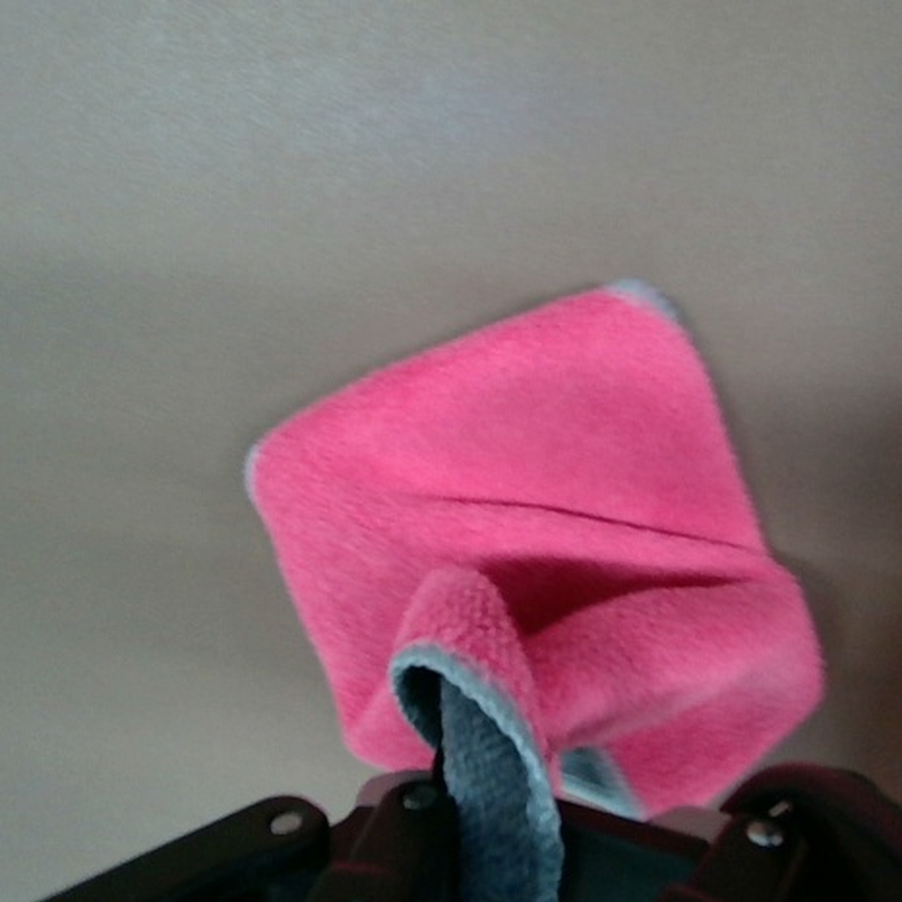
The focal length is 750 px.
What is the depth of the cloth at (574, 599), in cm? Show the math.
True size ~ 13.3 cm
Endpoints: (335, 702), (755, 522)
Size in the image = sqrt((755 - 335)**2 + (702 - 522)**2) = 457 px
Distance from the camera = focal length * true size / size in the image = 750 * 13.3 / 457 = 21.8 cm
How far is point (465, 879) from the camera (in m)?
0.119
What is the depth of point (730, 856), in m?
0.100
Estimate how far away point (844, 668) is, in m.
0.214
